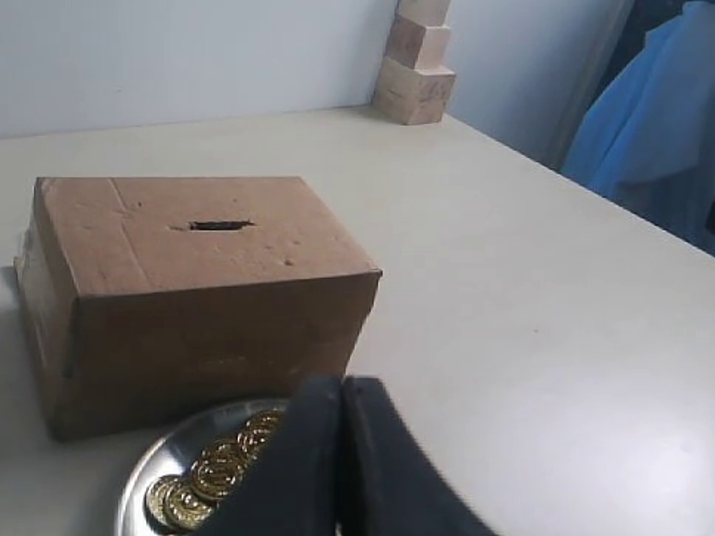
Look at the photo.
### Pixel column 659, row 328 — depth in centimetres?
The range from the camera to pixel column 659, row 328 is 72.1 cm.

### Where in the image do you see any box, and how far from the camera (in centimetres)? Not visible? Then just say 'unknown'.
column 197, row 291, 40.6 cm

### Distance of pixel column 282, row 34 from the lens in centimetres?
Seen from the camera, pixel column 282, row 34 lies at a depth of 89.2 cm.

### Distance from the coins located at column 207, row 476 to pixel column 687, row 451 in centimetres? Not visible? Then just say 'unknown'.
A string stretched from pixel column 687, row 451 to the coins located at column 207, row 476 would measure 36.7 cm.

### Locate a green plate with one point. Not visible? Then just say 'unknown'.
unknown

